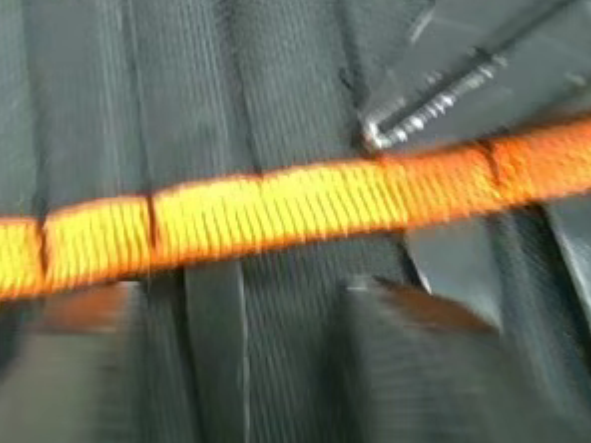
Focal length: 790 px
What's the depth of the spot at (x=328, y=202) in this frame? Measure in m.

Approximately 0.112 metres

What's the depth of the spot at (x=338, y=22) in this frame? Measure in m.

Approximately 0.120 metres

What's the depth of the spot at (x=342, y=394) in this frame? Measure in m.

Approximately 0.099 metres

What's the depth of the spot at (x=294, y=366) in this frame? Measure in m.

Approximately 0.099 metres

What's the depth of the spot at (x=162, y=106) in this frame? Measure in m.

Approximately 0.113 metres

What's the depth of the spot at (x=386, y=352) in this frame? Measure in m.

Approximately 0.088 metres

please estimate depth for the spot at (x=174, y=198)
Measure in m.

Approximately 0.109 metres

